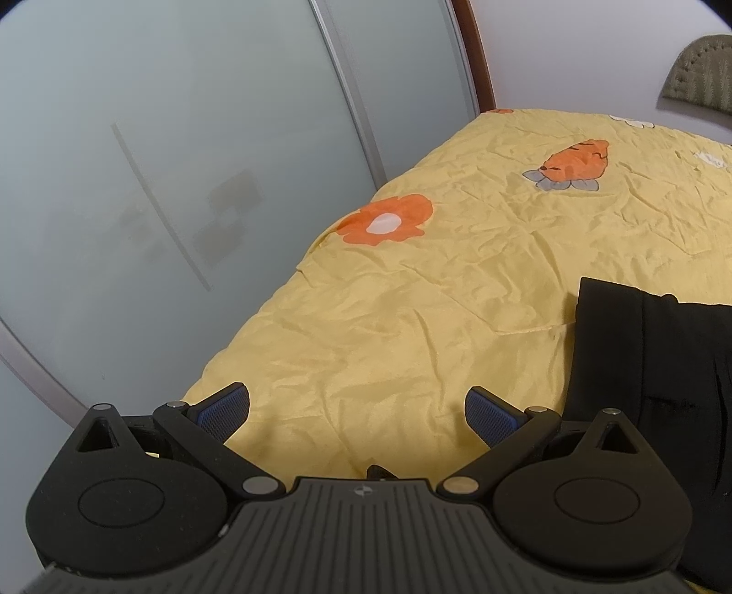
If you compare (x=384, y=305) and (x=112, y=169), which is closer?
(x=384, y=305)

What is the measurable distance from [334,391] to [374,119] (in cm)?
71.7

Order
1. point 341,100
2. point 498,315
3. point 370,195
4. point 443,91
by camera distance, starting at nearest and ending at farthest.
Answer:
point 498,315, point 341,100, point 370,195, point 443,91

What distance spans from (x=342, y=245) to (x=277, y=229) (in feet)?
1.056

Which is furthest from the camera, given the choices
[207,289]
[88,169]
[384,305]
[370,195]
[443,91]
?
[443,91]

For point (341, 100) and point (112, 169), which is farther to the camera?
point (341, 100)

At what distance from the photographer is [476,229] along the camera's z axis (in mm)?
297

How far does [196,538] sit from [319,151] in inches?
26.83

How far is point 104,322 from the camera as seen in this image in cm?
39.9

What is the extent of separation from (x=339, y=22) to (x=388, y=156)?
1.201ft

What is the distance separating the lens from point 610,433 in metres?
0.076

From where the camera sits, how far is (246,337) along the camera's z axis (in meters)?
0.283

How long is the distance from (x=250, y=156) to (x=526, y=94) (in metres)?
1.182

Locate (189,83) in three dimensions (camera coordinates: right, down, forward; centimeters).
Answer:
(-26.6, -34.8, 39.2)

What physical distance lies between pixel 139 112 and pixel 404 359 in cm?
48.7

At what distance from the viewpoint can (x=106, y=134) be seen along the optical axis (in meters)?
0.326

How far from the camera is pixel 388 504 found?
5.7 cm

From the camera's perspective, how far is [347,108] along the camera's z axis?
646mm

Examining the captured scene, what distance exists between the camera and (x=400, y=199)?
35.2 centimetres

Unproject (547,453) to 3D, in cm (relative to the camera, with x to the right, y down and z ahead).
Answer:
(5.6, 4.3, 8.5)

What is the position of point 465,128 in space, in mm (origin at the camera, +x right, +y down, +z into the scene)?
(191, -333, 546)

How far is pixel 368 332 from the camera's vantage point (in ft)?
0.787

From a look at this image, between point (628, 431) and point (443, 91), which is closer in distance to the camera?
point (628, 431)
